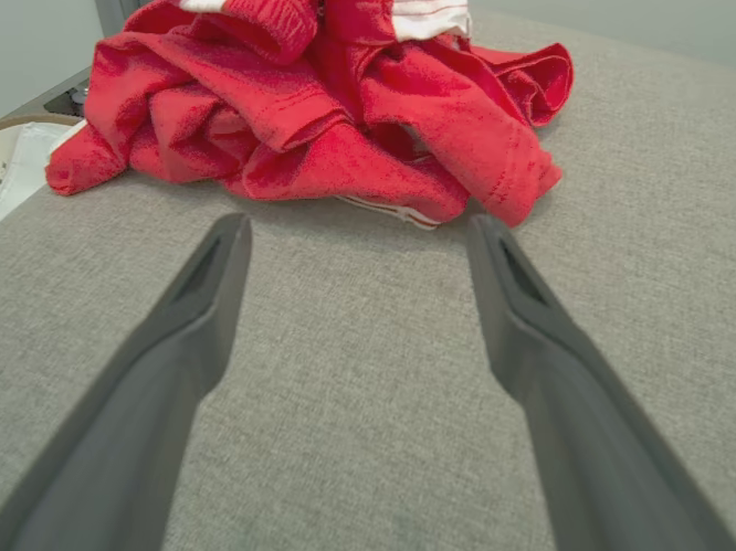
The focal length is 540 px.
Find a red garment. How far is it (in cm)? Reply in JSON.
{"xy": [294, 84], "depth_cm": 22.8}
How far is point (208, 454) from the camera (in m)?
0.173
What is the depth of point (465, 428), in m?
0.181
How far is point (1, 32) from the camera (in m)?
0.716
